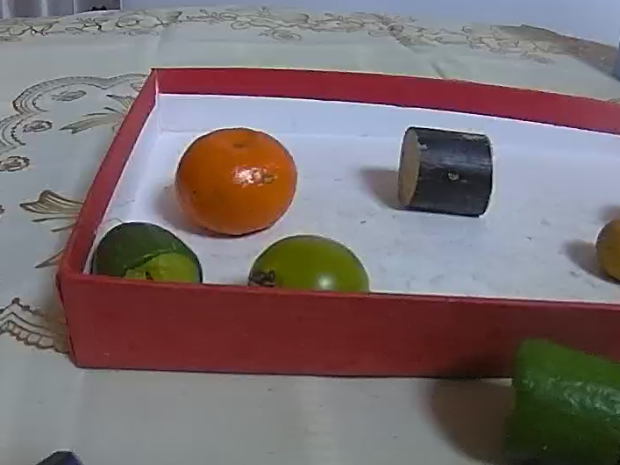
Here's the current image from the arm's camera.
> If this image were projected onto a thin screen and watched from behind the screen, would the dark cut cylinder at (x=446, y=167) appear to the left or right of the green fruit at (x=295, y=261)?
Left
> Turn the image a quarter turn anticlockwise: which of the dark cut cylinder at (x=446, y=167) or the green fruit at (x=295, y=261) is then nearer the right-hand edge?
The green fruit
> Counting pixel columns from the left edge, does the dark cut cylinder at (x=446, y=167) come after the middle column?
Yes
